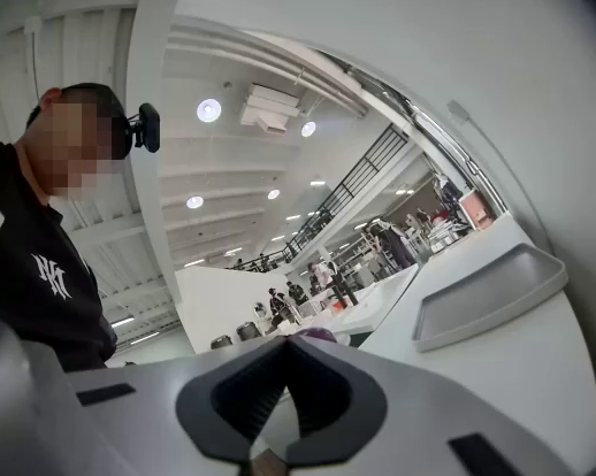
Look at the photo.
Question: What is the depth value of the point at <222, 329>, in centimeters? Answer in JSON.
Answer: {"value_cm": 360.9}

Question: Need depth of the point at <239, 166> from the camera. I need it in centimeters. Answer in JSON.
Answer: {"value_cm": 445.3}

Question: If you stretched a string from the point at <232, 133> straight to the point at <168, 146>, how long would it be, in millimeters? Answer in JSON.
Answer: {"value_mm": 1503}

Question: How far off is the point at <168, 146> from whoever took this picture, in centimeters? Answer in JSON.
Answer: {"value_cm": 300.1}

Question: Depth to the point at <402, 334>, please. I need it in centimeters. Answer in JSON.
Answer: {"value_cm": 47.2}

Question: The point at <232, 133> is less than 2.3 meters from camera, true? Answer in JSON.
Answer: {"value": false}

